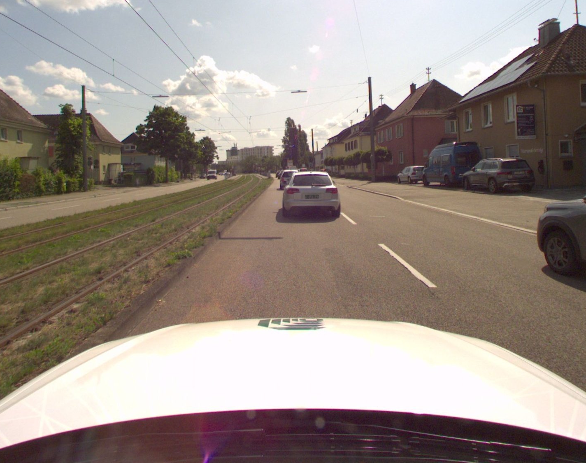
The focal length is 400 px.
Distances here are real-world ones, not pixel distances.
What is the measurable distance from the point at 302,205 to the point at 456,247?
5006mm

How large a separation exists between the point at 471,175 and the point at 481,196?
4073 mm

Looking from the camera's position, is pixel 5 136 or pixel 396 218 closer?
pixel 396 218

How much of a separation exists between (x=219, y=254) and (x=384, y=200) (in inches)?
500

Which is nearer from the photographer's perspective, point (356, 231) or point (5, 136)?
point (356, 231)

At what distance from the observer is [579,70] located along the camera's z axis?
18.3 metres

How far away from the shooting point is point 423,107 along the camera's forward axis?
40.8 metres

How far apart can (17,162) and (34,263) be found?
35.6 metres

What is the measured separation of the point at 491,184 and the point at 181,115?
176ft

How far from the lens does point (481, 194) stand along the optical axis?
18787 mm

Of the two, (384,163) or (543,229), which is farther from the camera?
(384,163)

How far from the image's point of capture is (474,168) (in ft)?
70.0

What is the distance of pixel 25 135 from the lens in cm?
3647

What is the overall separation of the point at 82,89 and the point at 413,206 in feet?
120

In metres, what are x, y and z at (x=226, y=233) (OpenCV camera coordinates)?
(-1.61, 0.01, 9.80)

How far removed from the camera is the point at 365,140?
6336 centimetres

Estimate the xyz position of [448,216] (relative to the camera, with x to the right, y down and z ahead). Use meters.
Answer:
(4.81, -0.49, 12.52)

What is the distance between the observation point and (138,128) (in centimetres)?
5996

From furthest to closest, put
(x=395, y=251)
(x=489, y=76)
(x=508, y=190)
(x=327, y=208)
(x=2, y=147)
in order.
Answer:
(x=2, y=147), (x=489, y=76), (x=508, y=190), (x=327, y=208), (x=395, y=251)

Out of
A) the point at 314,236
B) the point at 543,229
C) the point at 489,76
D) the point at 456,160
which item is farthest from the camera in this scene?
the point at 489,76

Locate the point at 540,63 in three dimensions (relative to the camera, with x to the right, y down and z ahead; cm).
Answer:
(1311, -873, 2021)

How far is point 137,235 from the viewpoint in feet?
31.7

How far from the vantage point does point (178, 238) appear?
9.17 metres
